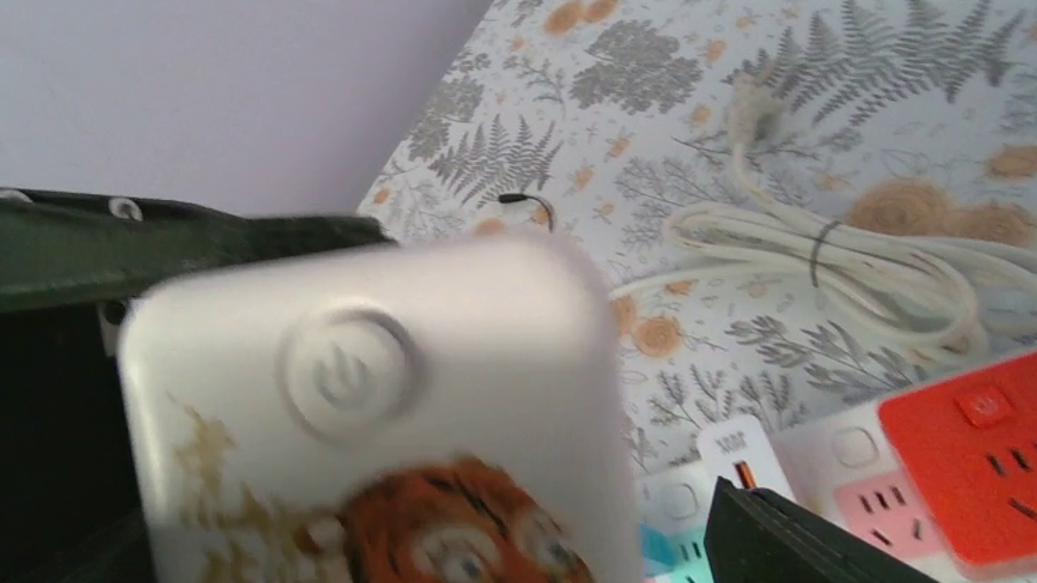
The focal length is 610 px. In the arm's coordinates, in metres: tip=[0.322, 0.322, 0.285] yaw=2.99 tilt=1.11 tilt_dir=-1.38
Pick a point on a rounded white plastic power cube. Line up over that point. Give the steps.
Rounded white plastic power cube: pixel (377, 435)
Going straight down, the gripper lands at: (466, 527)
Error right in the picture ≈ 0.015 m (as if seen from straight overhead; perspective puts the point's pixel left of the landing spot)
Error up in the picture ≈ 0.000 m
Picture right, in the arm's axes = (cos(yaw), sin(yaw)) = (cos(2.99), sin(2.99)) = (-0.989, 0.151)
Picture up, in the arm's axes = (-sin(yaw), cos(yaw)) = (-0.151, -0.989)
Move = error right × picture right + error up × picture up = 0.015 × (-0.989, 0.151) + 0.000 × (-0.151, -0.989) = (-0.015, 0.002) m
Goal = tip + move = (0.322, 0.322) + (-0.015, 0.002) = (0.307, 0.324) m
Length of the move = √((-0.015)² + 0.002²) = 0.015 m
Lined up already (within 0.02 m)? 0.015 < 0.02, so yes
